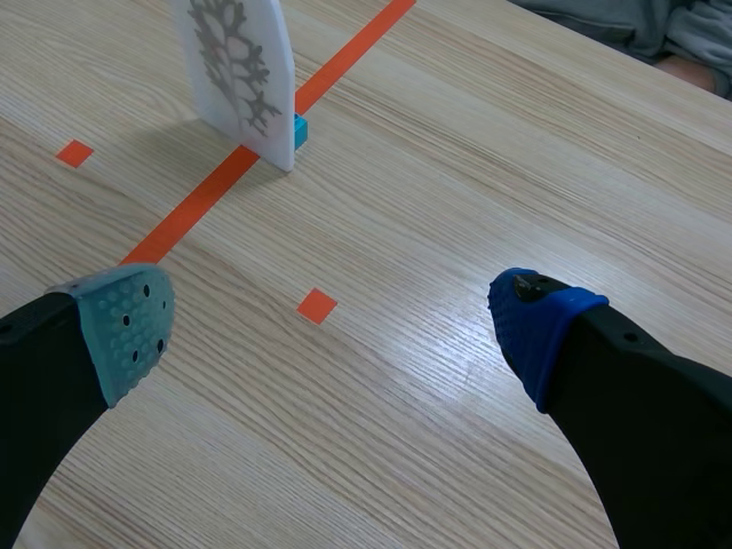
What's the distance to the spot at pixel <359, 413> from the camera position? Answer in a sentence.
The distance between the lens and the spot at pixel <359, 413> is 0.27 metres.
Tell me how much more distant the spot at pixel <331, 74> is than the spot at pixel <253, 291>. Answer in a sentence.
The front-to-back separation from the spot at pixel <253, 291> back to the spot at pixel <331, 74> is 0.10 metres.
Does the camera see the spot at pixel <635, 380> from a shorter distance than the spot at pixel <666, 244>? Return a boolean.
true
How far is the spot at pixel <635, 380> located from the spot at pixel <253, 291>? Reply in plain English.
Straight-line distance, the spot at pixel <635, 380> to the spot at pixel <253, 291>: 0.26 metres.
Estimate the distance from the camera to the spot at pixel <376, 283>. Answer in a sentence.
The scene depth at the spot at pixel <376, 283> is 0.31 metres.
